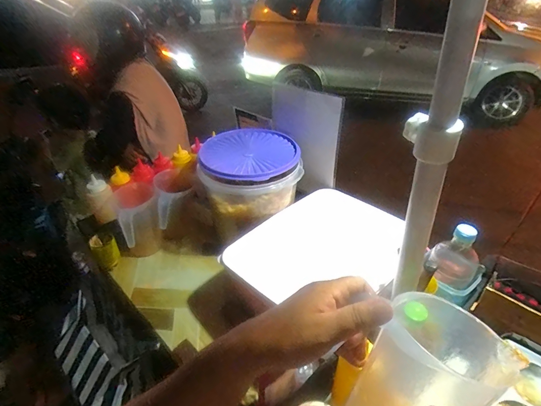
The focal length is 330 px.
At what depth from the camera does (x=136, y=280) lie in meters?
0.788

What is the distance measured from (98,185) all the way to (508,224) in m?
2.269

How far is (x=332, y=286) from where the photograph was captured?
1.020 ft

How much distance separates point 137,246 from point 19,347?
73.9 cm

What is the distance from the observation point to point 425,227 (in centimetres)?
40.7

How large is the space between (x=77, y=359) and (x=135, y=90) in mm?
843

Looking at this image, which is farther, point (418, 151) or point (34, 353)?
point (34, 353)

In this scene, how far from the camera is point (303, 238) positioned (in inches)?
30.17

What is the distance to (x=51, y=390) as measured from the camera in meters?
1.201

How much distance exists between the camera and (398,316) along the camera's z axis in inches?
17.03

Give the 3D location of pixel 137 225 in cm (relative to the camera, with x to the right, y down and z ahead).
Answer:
(-32.1, 5.4, 78.9)

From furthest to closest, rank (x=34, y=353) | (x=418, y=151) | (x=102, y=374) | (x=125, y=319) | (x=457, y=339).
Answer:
(x=34, y=353)
(x=125, y=319)
(x=102, y=374)
(x=457, y=339)
(x=418, y=151)

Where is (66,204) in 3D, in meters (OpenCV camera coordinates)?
(-0.897, 0.006, 1.435)

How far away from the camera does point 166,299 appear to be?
0.750 meters

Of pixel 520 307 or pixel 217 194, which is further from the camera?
pixel 217 194

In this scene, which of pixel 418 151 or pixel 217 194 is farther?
pixel 217 194

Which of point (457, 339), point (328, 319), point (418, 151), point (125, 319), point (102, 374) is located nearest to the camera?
point (328, 319)

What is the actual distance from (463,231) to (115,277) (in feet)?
2.465

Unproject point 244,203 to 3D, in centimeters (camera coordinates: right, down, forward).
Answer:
(-6.0, 0.1, 76.4)

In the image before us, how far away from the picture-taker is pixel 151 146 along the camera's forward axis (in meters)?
1.202

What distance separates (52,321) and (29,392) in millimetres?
250

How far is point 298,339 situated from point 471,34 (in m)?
0.306

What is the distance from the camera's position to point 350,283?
31.7cm
